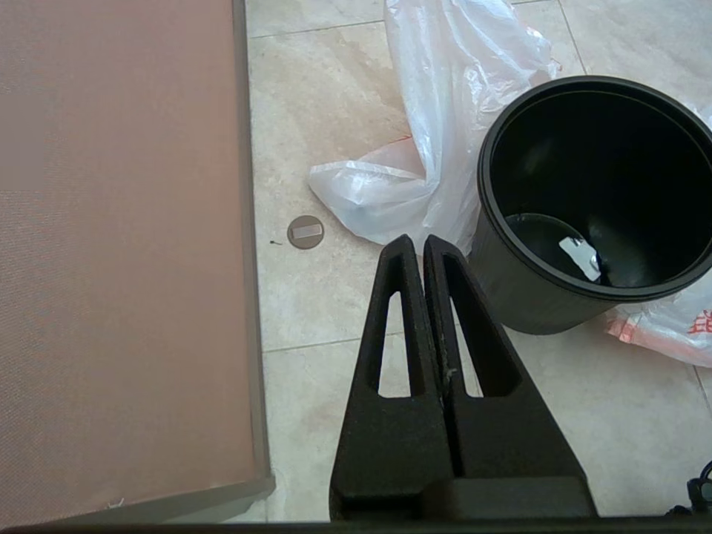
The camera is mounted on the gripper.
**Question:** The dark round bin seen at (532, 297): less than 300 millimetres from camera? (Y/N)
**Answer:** N

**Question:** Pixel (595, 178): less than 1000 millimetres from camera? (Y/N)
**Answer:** Y

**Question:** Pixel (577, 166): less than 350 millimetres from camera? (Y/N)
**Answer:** N

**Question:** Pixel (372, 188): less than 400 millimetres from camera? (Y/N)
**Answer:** N

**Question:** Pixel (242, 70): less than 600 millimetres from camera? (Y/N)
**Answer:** N

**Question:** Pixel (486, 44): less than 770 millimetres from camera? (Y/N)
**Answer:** Y

